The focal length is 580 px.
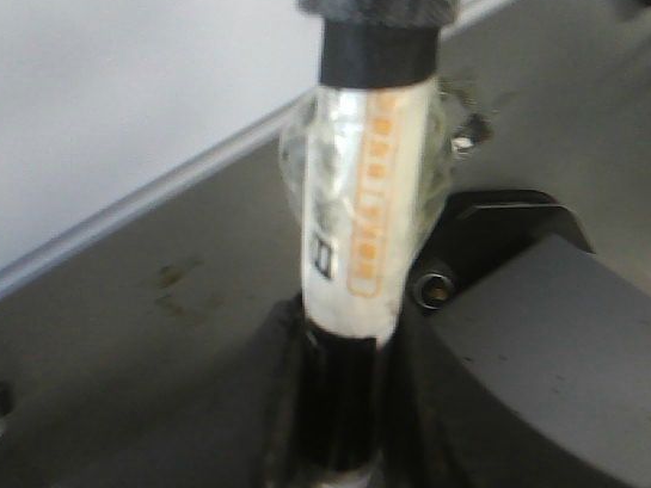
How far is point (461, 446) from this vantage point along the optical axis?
0.07 meters

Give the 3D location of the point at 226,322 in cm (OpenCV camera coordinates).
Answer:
(-15.1, 12.0, 91.0)

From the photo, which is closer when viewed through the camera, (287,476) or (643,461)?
(287,476)

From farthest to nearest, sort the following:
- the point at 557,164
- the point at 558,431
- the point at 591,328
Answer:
1. the point at 557,164
2. the point at 591,328
3. the point at 558,431

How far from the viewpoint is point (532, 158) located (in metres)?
0.94

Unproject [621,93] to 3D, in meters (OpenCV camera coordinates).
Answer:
(0.488, -0.248, 0.943)

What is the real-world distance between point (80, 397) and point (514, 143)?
0.77 m

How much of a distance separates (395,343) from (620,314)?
60.7 cm

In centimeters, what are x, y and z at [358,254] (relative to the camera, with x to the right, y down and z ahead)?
(0.5, 0.2, 8.8)

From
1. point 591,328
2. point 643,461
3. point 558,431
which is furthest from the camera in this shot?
point 591,328

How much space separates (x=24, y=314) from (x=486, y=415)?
0.91 m

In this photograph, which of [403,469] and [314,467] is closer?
[403,469]

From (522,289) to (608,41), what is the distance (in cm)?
47.8

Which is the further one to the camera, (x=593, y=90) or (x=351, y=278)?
(x=593, y=90)

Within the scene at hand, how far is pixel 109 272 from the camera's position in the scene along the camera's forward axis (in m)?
0.88

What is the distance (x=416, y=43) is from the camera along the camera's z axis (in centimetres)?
7.3

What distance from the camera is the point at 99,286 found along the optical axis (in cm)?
87.8

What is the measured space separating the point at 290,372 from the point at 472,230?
0.81 m

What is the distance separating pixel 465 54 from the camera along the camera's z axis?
907 mm

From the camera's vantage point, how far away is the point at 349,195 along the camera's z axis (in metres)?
0.08

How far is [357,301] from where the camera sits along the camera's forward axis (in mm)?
92

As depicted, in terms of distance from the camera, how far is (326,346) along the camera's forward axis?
3.93 inches

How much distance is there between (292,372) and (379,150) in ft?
0.12
